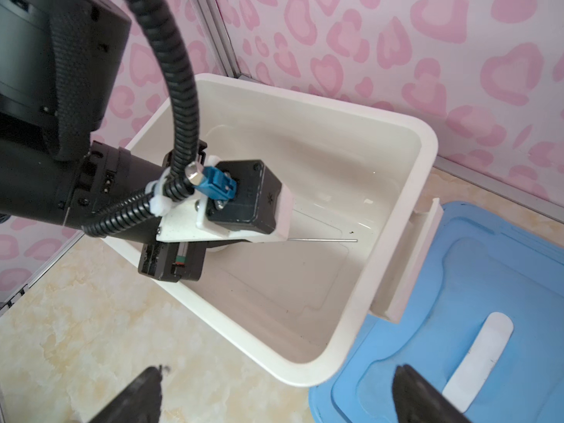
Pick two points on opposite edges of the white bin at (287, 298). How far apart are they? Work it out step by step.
True size ≈ 24.7 cm
Edges: (270, 373), (328, 99)
Apparent size = √((328 - 270)² + (373 - 99)²) = 280 px
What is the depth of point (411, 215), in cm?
20.3
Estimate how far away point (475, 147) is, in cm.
37.9
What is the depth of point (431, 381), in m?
0.281
